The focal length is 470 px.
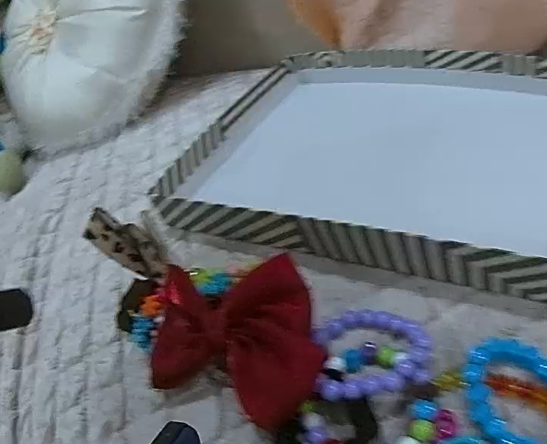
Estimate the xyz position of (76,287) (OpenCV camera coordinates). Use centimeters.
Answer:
(-17.4, 4.9, 38.0)

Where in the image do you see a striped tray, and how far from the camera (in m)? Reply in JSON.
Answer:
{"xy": [382, 238], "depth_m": 0.241}

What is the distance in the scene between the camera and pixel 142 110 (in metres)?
0.595

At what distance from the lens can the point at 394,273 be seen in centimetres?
26.0

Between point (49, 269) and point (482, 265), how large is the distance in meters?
0.386

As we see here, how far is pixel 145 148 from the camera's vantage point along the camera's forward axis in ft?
1.738

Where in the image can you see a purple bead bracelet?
[373, 355]

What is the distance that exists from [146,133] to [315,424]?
1.489 ft

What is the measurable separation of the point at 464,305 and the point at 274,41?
0.497 meters

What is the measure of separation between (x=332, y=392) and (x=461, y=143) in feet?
0.723

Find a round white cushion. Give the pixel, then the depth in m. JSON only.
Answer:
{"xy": [94, 21], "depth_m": 0.534}

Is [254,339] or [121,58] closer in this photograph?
[254,339]

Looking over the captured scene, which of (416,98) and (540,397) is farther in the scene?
(416,98)

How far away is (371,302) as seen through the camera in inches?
9.90

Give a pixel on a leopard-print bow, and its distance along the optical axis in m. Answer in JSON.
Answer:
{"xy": [127, 240], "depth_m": 0.278}

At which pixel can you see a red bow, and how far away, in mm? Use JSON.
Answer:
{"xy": [238, 339], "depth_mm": 223}

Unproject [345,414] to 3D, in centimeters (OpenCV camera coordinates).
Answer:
(3.2, 9.1, 20.5)

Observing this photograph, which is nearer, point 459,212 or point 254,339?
point 254,339

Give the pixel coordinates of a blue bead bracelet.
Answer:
(533, 404)

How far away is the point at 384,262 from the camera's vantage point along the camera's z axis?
10.09 inches

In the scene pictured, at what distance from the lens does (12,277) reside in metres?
0.443

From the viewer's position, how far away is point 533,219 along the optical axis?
0.822 feet

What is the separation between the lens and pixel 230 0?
1.980ft
